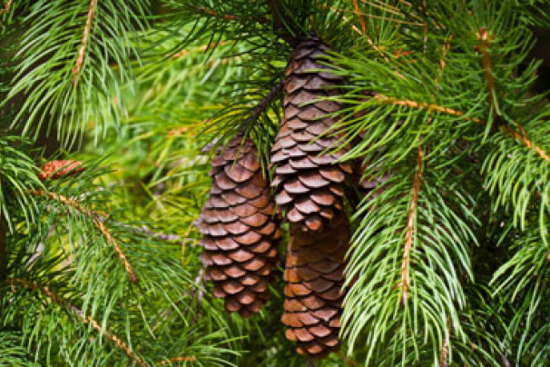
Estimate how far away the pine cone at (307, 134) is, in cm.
156.0
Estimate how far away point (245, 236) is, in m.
1.604
